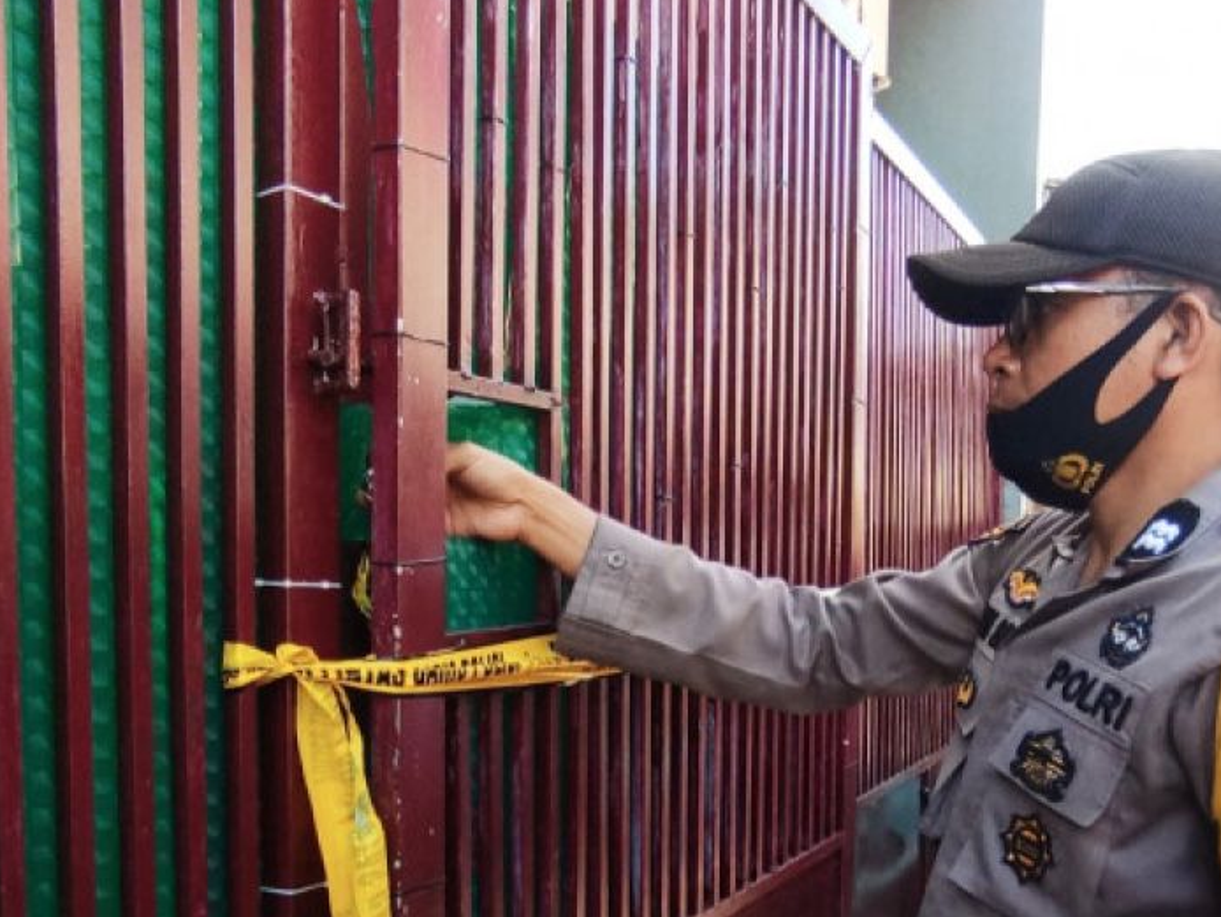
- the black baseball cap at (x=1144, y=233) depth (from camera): 99.6 centimetres
